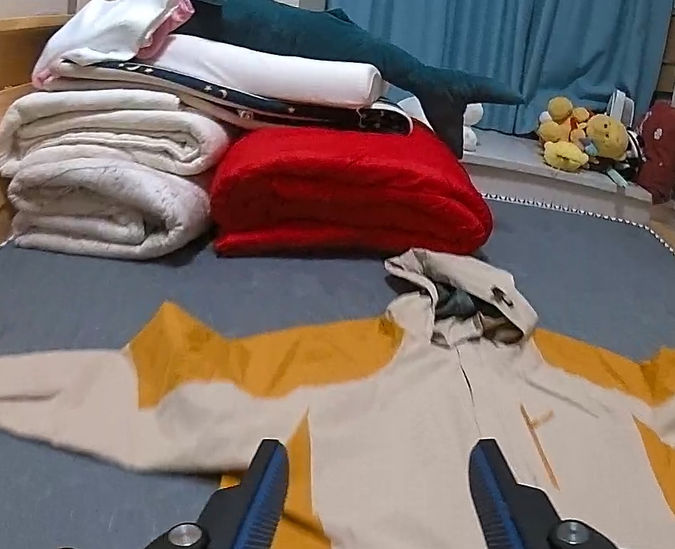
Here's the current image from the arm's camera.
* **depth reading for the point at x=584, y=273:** 94.3 centimetres
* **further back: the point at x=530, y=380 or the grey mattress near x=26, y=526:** the point at x=530, y=380
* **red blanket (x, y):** x=347, y=190
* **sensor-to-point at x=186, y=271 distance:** 84.6 centimetres
